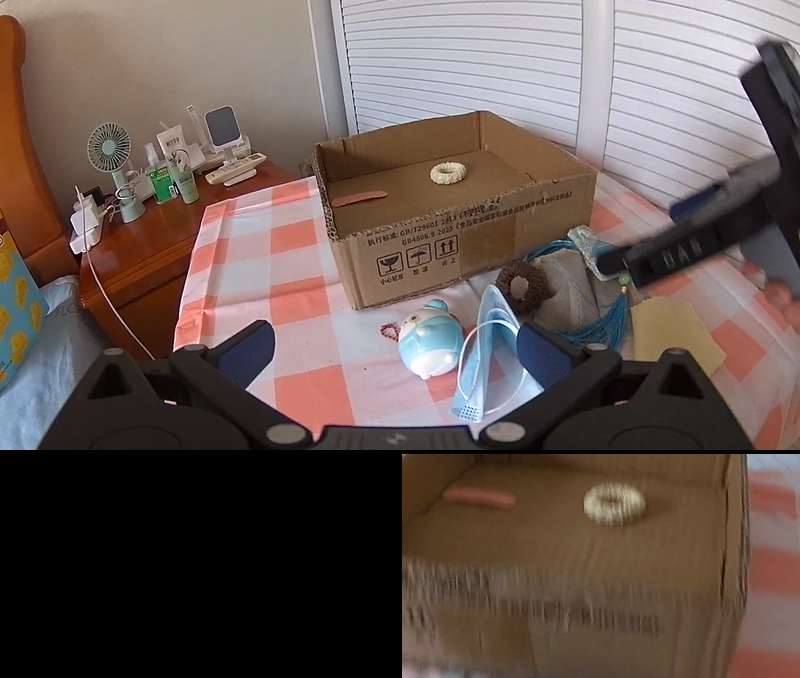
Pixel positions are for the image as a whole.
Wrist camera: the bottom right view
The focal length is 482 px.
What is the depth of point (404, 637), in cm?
25.3
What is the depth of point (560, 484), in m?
0.407
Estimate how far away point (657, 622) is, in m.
0.213
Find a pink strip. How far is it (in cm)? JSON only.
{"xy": [480, 496], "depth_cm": 37.7}
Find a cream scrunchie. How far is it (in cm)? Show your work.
Pixel: (615, 503)
Endpoints: (583, 504), (646, 504)
Size in pixels = 646 - 583 = 63 px
Actual size: about 4.8 cm
Depth = focal length * actual size / size in pixels = 482 * 4.8 / 63 = 36.7 cm
